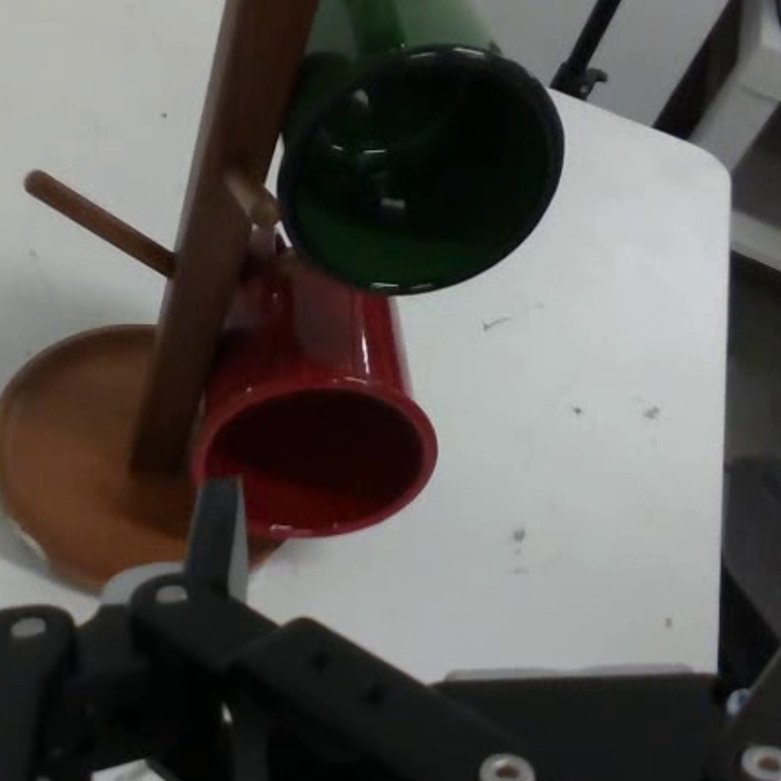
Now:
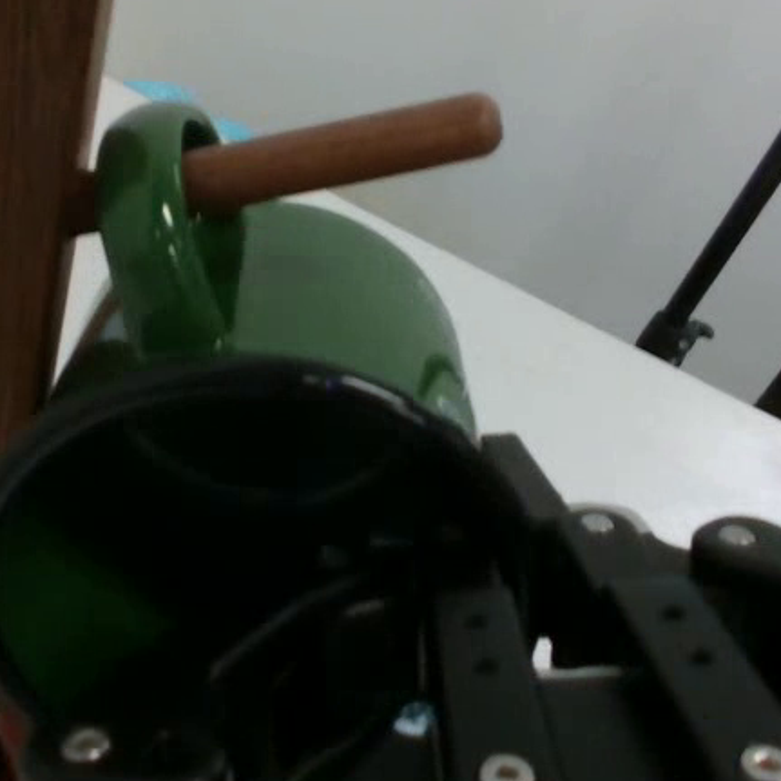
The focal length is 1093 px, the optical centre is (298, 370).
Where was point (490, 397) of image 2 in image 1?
hidden
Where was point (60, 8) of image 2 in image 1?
out of view
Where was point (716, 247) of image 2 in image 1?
out of view
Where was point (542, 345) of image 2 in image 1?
hidden
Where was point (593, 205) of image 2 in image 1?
out of view
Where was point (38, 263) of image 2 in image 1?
out of view
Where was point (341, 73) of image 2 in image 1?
out of view
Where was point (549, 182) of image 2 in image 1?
out of view
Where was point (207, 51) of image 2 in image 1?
out of view
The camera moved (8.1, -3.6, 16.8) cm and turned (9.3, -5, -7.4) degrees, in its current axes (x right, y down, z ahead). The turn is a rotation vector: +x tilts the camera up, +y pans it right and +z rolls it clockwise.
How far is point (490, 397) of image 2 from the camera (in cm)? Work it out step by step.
Same point in image 1: hidden, so can't triangulate
Estimated depth ≈ 57.8 cm
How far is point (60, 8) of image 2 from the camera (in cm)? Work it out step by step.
Same point in image 1: out of view, so can't triangulate
Estimated depth ≈ 13.8 cm
